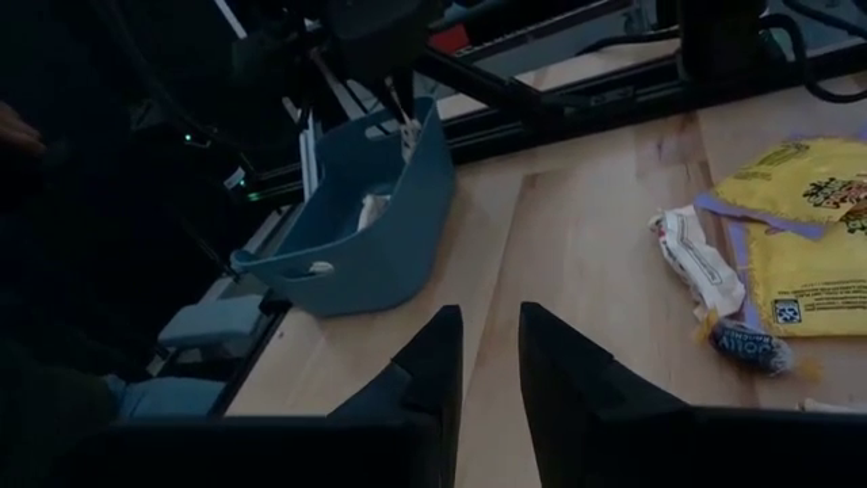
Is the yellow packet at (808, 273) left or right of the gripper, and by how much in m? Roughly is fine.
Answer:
0.16 m right
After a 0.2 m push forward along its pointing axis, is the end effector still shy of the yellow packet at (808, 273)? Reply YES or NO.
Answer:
NO
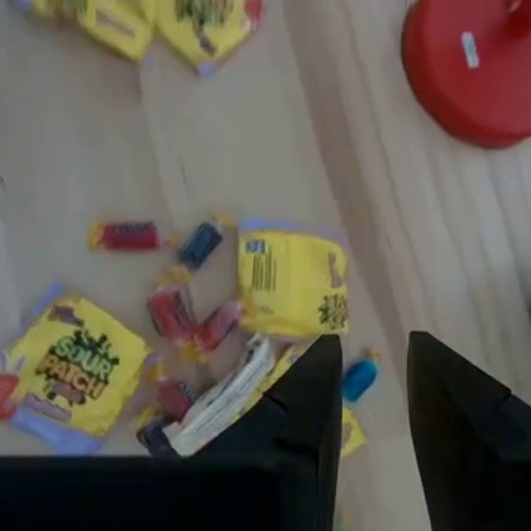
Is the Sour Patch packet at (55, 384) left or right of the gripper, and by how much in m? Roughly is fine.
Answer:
0.15 m left
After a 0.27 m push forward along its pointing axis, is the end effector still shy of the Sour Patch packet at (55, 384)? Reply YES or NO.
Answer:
NO
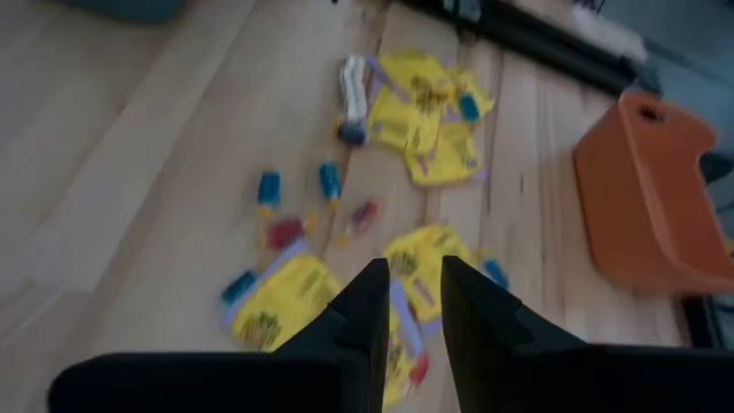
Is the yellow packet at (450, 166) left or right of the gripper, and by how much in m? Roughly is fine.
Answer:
0.07 m right
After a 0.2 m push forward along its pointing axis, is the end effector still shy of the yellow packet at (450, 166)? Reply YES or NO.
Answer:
YES
